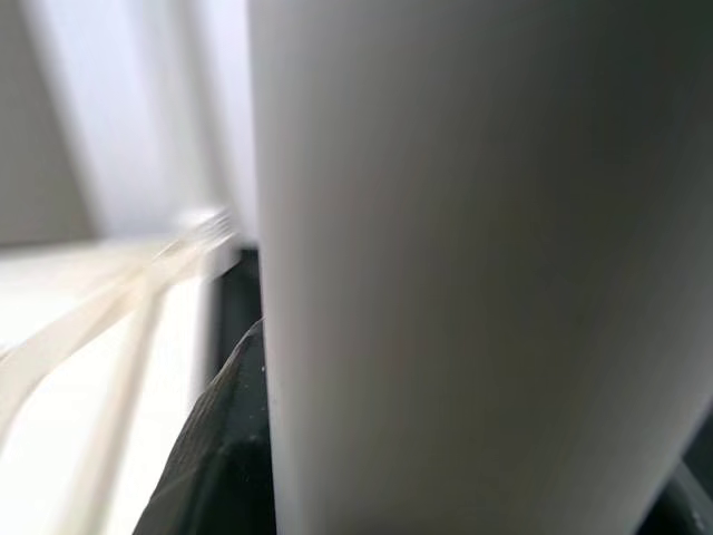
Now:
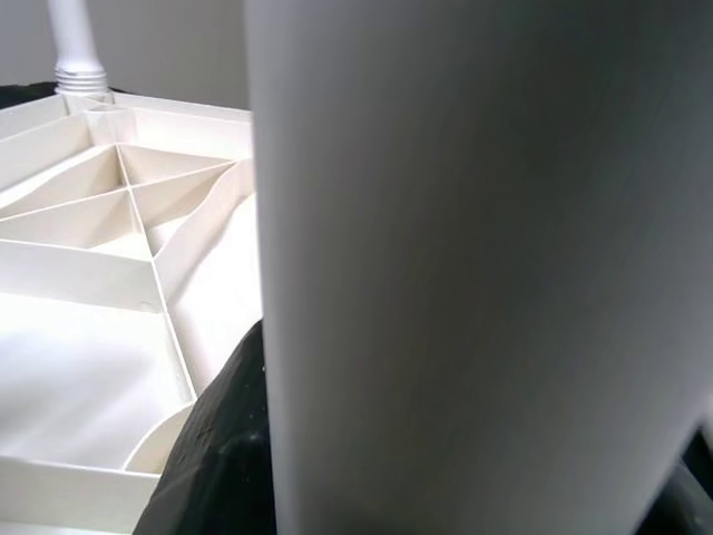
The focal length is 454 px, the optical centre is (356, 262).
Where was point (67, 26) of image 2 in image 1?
out of view
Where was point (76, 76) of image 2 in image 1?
out of view
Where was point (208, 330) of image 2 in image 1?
out of view
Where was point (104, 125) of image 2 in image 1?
out of view
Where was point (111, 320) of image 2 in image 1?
out of view
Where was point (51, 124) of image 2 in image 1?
out of view
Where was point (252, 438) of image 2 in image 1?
on the gripper
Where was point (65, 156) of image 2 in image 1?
out of view
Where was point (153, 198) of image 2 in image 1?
out of view
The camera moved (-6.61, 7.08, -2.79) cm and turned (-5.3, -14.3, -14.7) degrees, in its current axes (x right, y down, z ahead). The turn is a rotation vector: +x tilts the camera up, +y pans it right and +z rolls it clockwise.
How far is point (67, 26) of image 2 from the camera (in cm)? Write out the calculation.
In image 1: out of view, so can't triangulate
Estimated depth: about 43.4 cm
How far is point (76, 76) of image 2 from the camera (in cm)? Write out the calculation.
In image 1: out of view, so can't triangulate
Estimated depth: about 44.8 cm
